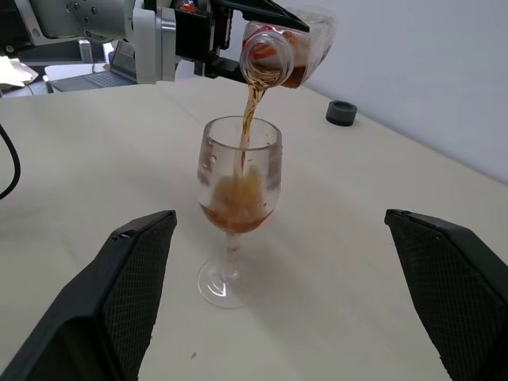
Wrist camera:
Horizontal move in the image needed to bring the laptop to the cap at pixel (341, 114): right.
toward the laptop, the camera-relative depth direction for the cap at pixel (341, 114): farther
